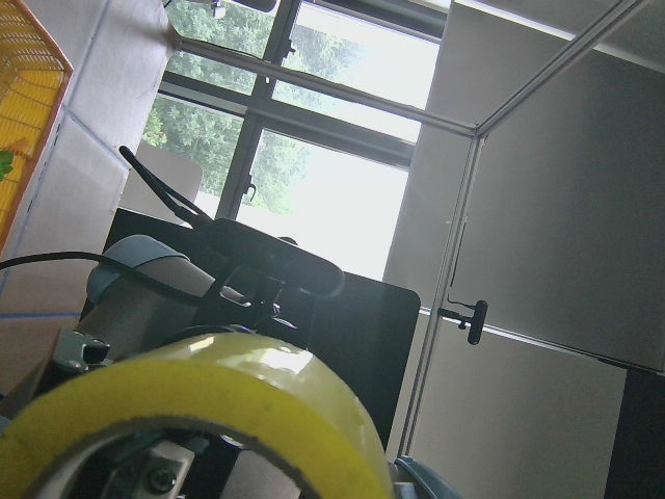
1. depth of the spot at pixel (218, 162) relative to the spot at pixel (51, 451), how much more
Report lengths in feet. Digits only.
9.1
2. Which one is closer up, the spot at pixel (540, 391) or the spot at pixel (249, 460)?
spot at pixel (249, 460)
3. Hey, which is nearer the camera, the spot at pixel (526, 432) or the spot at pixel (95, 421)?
spot at pixel (95, 421)
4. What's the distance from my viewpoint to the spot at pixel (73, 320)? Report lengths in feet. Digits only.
4.0
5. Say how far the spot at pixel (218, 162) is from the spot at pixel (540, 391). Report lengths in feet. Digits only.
7.1
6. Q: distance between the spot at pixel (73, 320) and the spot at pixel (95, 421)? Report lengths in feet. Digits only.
4.2
